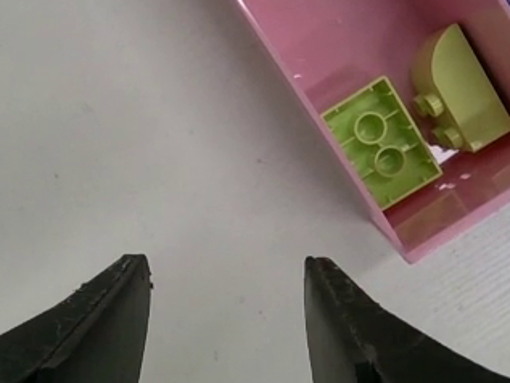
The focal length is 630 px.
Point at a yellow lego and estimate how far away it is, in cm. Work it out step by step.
Location: (457, 95)
Edge pixels: (424, 43), (482, 148)
Apparent size = √((482 − 424)² + (148 − 43)²) = 120 px
Physical size ≈ 4.7 cm
Depth = focal length × physical size / apparent size = 630 × 4.7 / 120 = 24.7 cm
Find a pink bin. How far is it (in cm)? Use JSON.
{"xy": [343, 18], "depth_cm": 27.1}
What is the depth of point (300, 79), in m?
0.274
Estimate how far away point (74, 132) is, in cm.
28.2
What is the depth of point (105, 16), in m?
0.276
